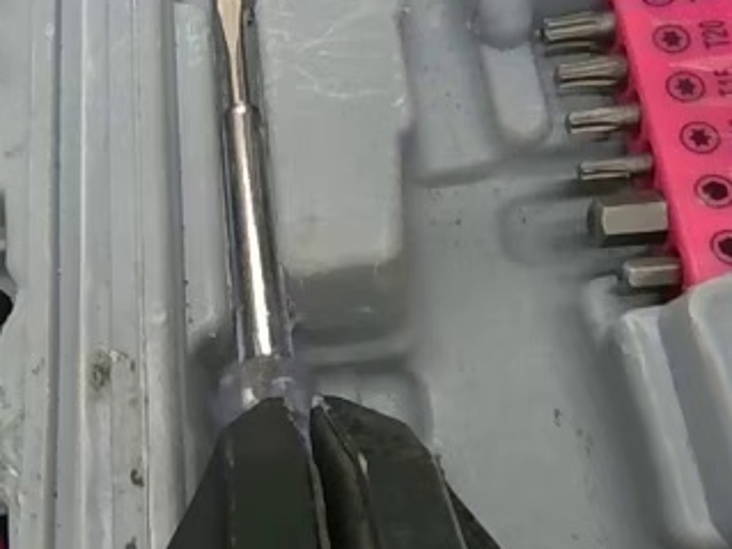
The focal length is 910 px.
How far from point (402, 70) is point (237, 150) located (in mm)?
26

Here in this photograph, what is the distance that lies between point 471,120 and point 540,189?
1.4 centimetres

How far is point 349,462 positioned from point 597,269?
0.055 meters

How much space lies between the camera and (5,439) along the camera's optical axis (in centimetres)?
10.4

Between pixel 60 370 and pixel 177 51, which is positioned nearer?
pixel 60 370

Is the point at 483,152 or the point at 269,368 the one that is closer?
the point at 269,368

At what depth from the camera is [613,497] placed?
4.32 inches

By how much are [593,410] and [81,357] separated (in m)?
0.063

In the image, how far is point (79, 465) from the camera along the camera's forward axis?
0.332 ft

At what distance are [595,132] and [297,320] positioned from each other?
0.160ft

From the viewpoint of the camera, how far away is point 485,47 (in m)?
0.137

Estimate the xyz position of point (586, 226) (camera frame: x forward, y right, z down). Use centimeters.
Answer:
(12.7, 2.9, -0.6)

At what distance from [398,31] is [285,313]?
1.78 inches

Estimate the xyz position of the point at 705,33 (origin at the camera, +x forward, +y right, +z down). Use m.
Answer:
(0.131, 0.045, -0.032)

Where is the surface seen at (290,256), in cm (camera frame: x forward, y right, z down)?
(11.7, -1.0, -0.2)

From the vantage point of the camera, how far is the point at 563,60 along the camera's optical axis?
0.448 ft

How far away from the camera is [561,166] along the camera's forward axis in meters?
0.130

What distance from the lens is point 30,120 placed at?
126 mm

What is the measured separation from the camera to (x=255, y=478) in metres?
0.077

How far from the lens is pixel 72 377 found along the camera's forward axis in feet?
0.349
